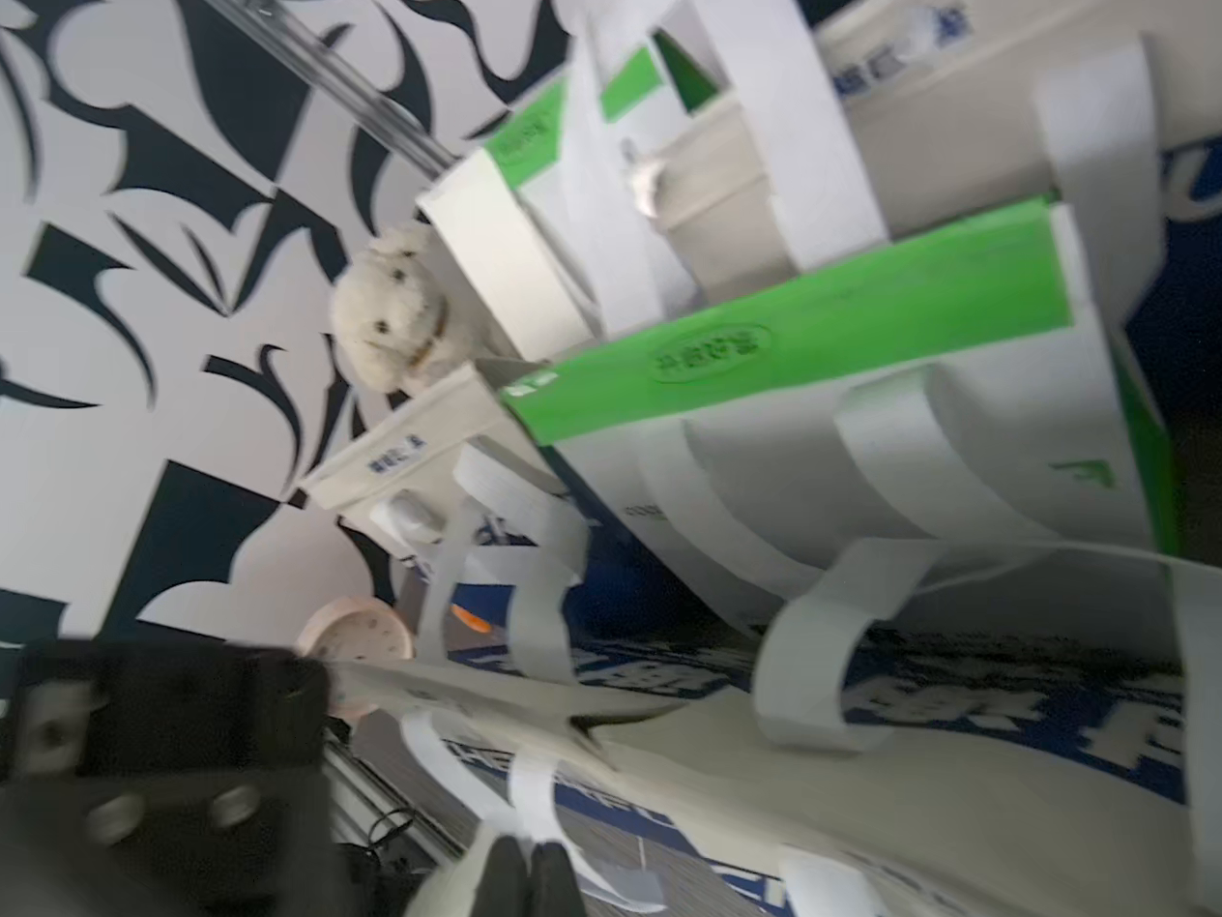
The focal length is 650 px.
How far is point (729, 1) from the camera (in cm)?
20.3
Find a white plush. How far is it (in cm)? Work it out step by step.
Location: (407, 331)
Edge pixels: (345, 355), (448, 291)
Span in the image = sqrt((448 - 345)**2 + (355 - 291)**2) = 121 px
Physical span ~ 12.7 cm
Distance = focal length * physical span / span in the image = 650 * 12.7 / 121 = 68.2 cm
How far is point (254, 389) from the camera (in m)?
0.769
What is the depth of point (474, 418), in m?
0.357
